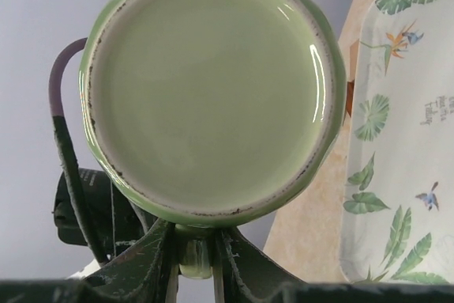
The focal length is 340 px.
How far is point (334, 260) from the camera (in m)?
0.51
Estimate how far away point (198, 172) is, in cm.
10.0
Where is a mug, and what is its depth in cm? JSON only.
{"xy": [212, 75], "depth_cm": 9.6}
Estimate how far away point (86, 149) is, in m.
0.68
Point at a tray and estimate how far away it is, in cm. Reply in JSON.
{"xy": [442, 220], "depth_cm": 35.2}
